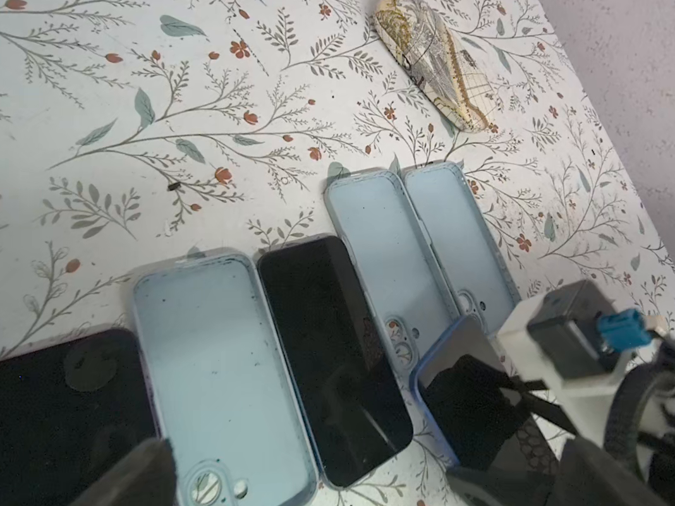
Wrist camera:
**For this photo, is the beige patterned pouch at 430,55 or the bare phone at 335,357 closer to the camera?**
the bare phone

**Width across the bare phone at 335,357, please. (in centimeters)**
approx. 6.6cm

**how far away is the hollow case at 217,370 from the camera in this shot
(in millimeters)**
approx. 251mm

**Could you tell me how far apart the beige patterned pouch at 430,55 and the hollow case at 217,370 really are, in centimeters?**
approx. 31.6cm

